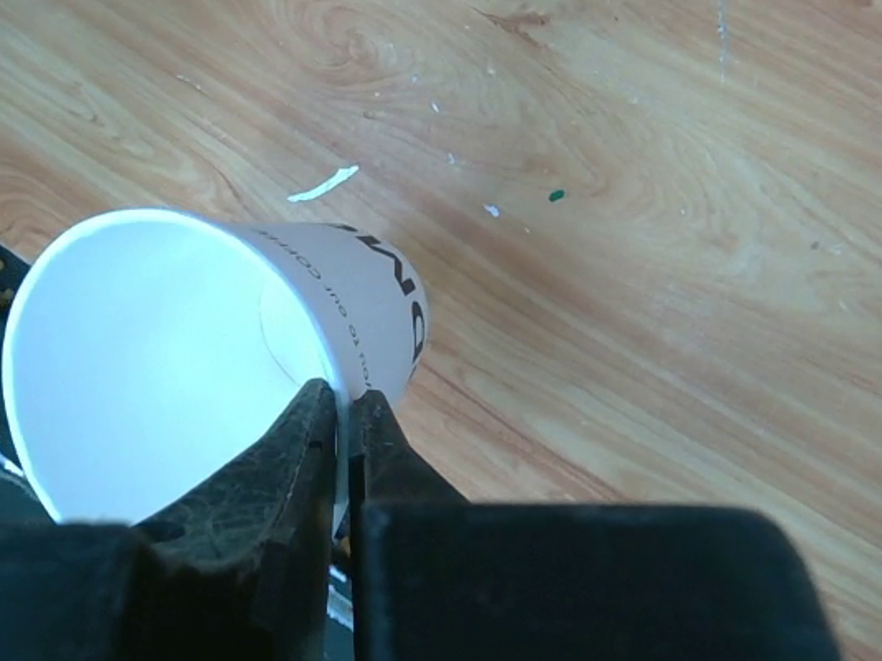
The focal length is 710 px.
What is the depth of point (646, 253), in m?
0.266
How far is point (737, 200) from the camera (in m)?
0.255
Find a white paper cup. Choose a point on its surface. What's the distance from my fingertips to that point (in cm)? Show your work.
Where the fingertips would meet: at (344, 397), depth ≈ 14.9 cm
White paper cup: at (182, 314), depth ≈ 19.3 cm
Forward = object depth − fingertip depth = 19.3 − 14.9 = 4.4 cm
Right of the fingertips ≈ -4.6 cm
Down from the fingertips ≈ -1.7 cm
Straight-line distance = √(forward² + right² + down²) = √(4.4² + (-4.6)² + (-1.7)²) = 6.6 cm
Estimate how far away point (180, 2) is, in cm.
30.9
